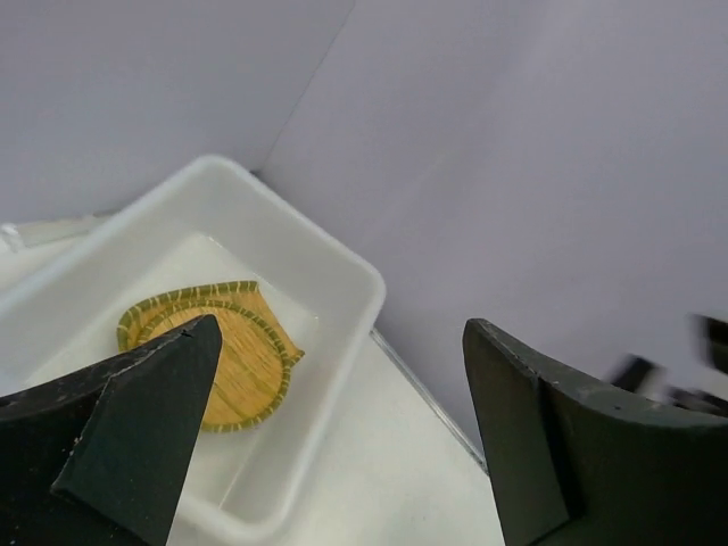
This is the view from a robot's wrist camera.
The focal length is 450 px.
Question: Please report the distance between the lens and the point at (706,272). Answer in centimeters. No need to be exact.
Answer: 51 centimeters

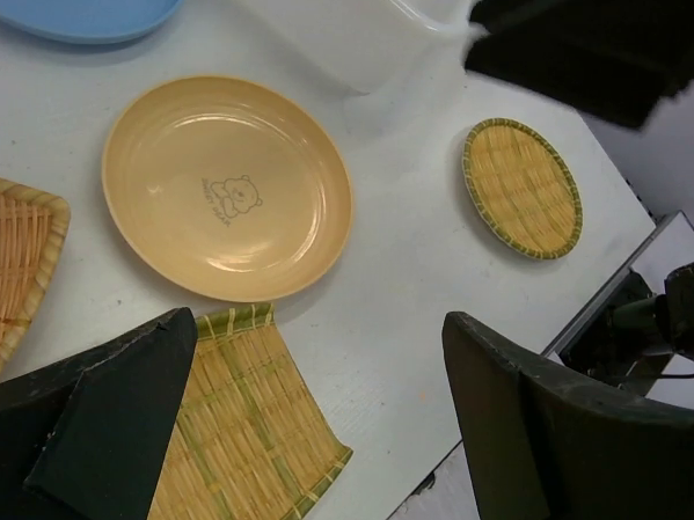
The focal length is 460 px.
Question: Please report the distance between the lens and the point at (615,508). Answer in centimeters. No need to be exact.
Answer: 6 centimeters

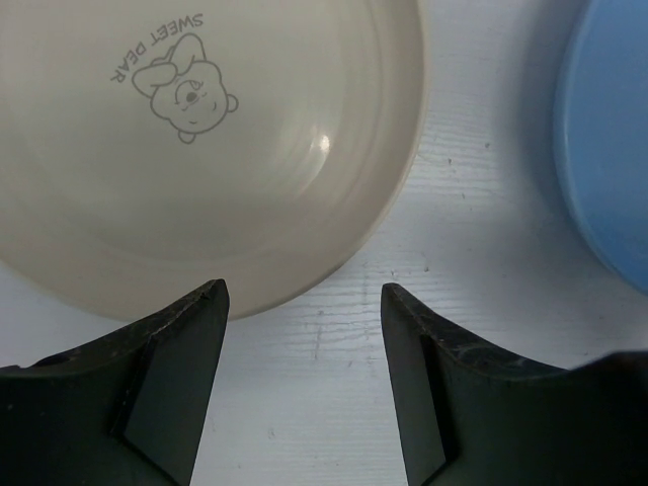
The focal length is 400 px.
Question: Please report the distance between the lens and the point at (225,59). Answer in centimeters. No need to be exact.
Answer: 17 centimeters

